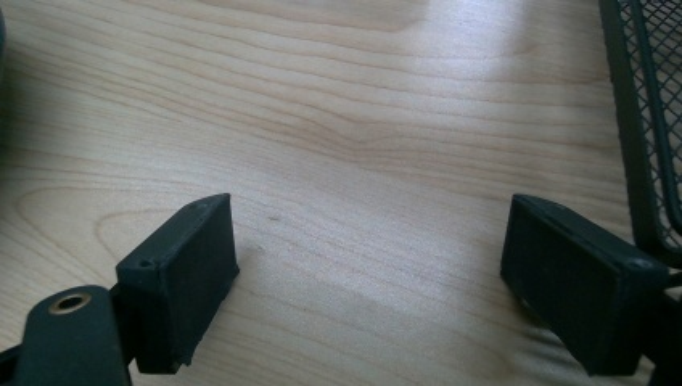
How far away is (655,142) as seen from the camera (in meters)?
0.081

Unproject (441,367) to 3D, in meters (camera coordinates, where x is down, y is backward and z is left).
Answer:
(0.045, -0.089, -0.026)

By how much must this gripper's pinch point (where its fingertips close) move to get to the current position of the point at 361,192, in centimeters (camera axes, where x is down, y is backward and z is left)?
(-0.7, -0.1, 0.2)

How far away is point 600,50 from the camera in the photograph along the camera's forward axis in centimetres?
14.5

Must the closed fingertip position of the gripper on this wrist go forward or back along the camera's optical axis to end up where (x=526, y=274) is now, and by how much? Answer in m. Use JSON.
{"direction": "back", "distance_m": 0.033}

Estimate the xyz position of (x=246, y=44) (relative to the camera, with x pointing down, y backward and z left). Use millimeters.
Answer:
(-63, -148, 39)

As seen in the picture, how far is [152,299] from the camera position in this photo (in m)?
0.061

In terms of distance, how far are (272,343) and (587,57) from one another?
162mm

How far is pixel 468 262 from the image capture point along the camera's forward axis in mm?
102

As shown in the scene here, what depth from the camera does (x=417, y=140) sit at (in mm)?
123

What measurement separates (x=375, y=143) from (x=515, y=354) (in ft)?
0.247

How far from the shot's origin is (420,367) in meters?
0.089

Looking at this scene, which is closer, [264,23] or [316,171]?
[316,171]

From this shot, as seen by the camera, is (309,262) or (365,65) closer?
(309,262)

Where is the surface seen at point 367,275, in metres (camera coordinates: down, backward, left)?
(0.024, -0.100, -0.008)

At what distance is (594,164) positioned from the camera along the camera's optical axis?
118 mm

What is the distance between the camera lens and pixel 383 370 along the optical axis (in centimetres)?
8.8

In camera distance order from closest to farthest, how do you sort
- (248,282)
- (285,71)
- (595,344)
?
(595,344)
(248,282)
(285,71)

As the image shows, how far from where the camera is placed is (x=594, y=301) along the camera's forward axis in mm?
62

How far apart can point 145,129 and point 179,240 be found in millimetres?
78

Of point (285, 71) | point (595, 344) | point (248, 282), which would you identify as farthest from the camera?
point (285, 71)

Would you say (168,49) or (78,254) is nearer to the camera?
(78,254)

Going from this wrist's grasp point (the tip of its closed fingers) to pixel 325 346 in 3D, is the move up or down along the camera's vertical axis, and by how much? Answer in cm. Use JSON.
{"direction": "down", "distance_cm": 3.4}

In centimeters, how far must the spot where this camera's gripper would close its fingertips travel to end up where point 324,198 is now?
1.5

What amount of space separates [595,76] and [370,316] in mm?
131

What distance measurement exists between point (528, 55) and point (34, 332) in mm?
173

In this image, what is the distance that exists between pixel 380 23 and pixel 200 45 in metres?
0.079
